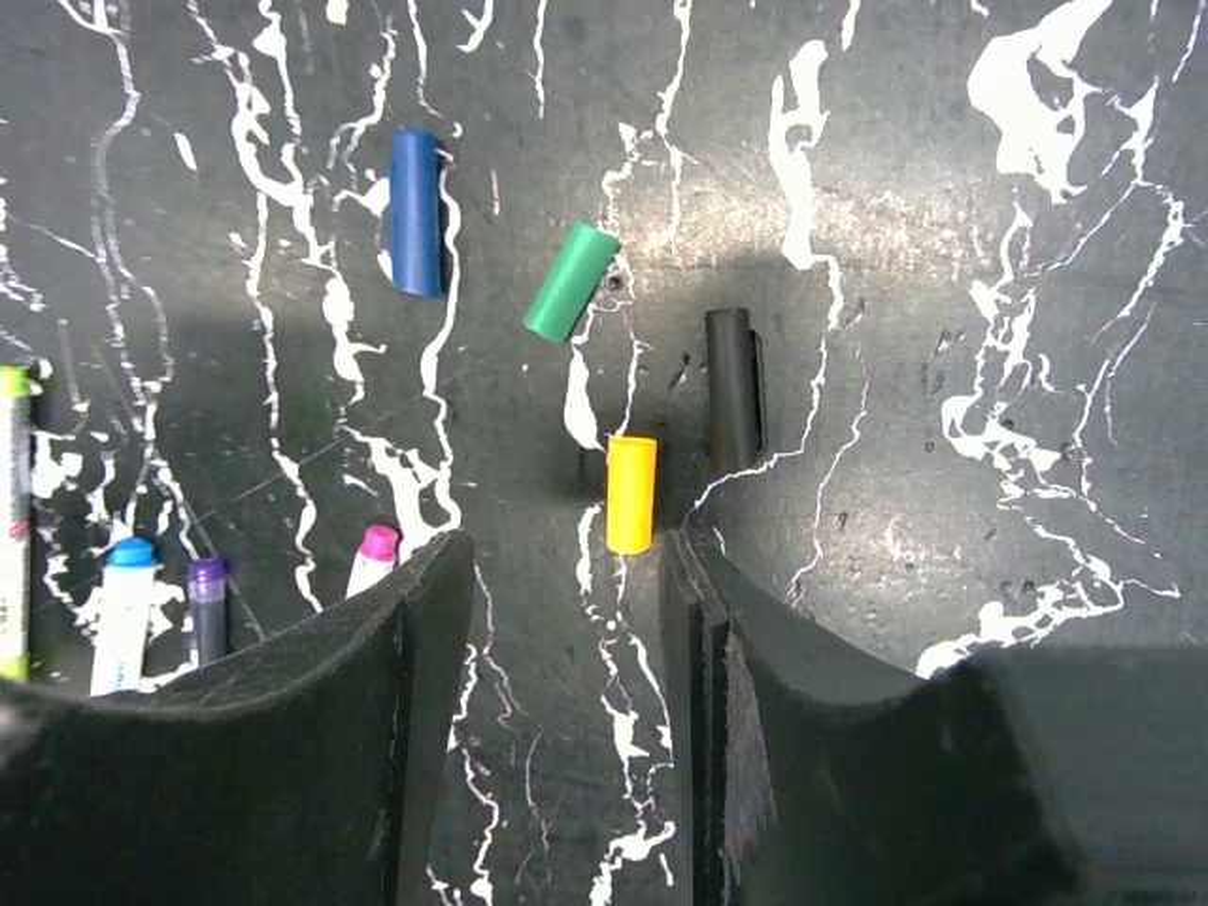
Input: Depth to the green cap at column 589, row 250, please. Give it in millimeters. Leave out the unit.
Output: 184
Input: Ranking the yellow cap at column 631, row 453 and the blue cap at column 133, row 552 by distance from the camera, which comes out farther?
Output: blue cap
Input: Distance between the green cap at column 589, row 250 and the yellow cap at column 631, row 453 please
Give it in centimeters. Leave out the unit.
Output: 5
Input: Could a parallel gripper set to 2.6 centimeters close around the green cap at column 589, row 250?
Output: Yes
